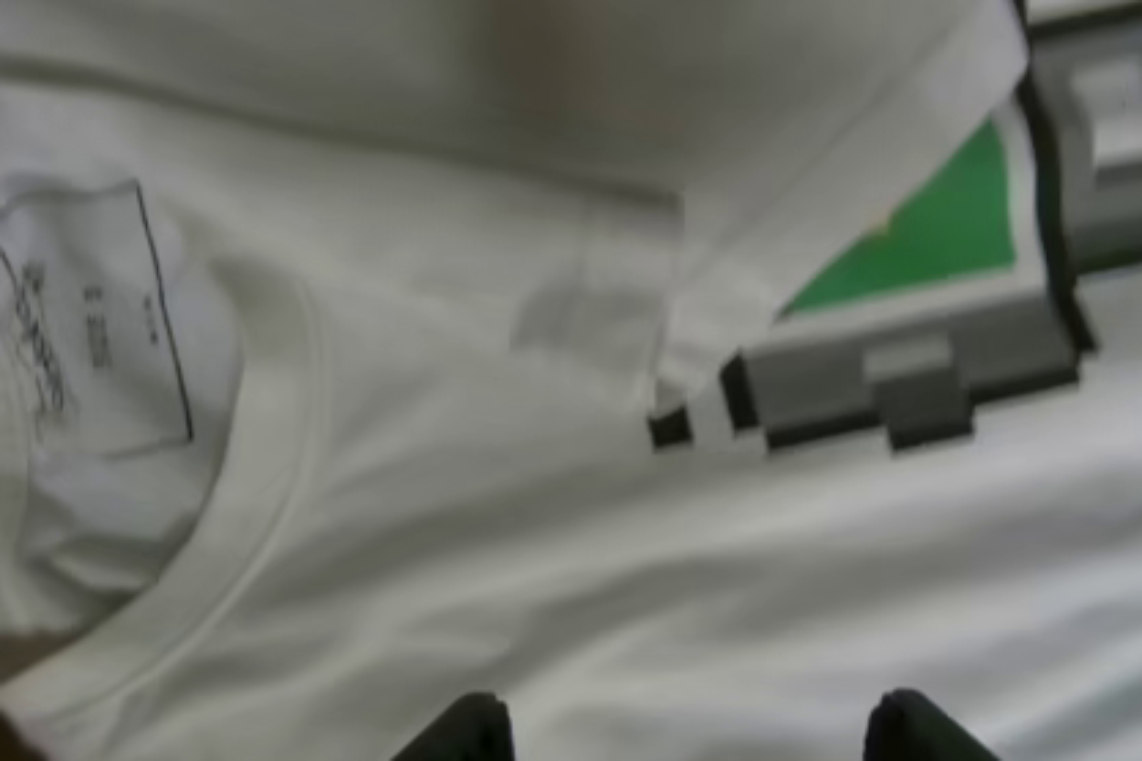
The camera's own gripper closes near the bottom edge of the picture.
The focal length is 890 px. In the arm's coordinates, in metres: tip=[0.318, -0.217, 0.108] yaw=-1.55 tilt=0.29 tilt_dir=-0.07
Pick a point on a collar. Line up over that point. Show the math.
Collar: at (220, 521)
Spot straight below the gripper: (672, 496)
Gap right in the picture ≈ -0.101 m
Gap up in the picture ≈ -0.006 m
Picture right, in the arm's axes = (cos(yaw), sin(yaw)) = (cos(-1.55), sin(-1.55)) = (0.021, -1.000)
Picture up, in the arm's axes = (-sin(yaw), cos(yaw)) = (1.000, 0.021)
Move = gap right × picture right + gap up × picture up = -0.101 × (0.021, -1.000) + (-0.006) × (1.000, 0.021) = (-0.008, 0.101) m
Goal = tip + move = (0.318, -0.217) + (-0.008, 0.101) = (0.310, -0.116) m
Distance to move = √((-0.008)² + 0.101²) = 0.101 m
Lined up before the move (within 0.02 m)? 0.101 ≥ 0.02, so no
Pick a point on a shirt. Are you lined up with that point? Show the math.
Shirt: at (628, 559)
Spot straight below the gripper: (672, 496)
Gap right in the picture ≈ -0.010 m
Gap up in the picture ≈ -0.015 m
Picture right, in the arm's axes = (cos(yaw), sin(yaw)) = (cos(-1.55), sin(-1.55)) = (0.021, -1.000)
Picture up, in the arm's axes = (-sin(yaw), cos(yaw)) = (1.000, 0.021)
Move = gap right × picture right + gap up × picture up = -0.010 × (0.021, -1.000) + (-0.015) × (1.000, 0.021) = (-0.015, 0.010) m
Goal = tip + move = (0.318, -0.217) + (-0.015, 0.010) = (0.303, -0.207) m
Distance to move = √((-0.015)² + 0.010²) = 0.018 m
Lined up (within 0.02 m)? 0.018 < 0.02, so yes
